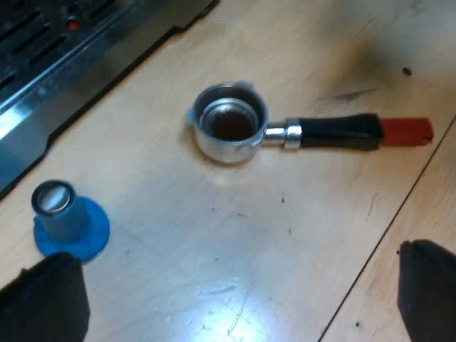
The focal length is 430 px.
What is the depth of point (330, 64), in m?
0.42
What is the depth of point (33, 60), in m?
0.31
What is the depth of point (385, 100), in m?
0.42
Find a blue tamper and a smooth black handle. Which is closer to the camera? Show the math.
Blue tamper: at (72, 224), depth ≈ 27.3 cm
Smooth black handle: at (360, 132), depth ≈ 36.1 cm
Comparison: 27.3 < 36.1
Closer: blue tamper
